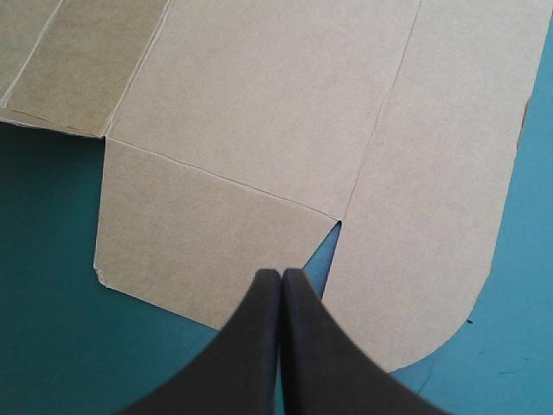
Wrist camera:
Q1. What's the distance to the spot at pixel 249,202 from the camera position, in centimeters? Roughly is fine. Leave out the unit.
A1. 28

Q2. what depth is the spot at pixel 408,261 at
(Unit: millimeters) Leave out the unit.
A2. 271

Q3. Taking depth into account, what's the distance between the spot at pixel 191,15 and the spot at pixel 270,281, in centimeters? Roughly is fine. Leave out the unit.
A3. 27

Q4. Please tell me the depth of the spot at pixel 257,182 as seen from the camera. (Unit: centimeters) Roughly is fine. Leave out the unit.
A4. 28

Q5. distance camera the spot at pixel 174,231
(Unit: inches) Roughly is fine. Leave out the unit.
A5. 11

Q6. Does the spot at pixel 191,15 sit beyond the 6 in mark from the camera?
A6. Yes.

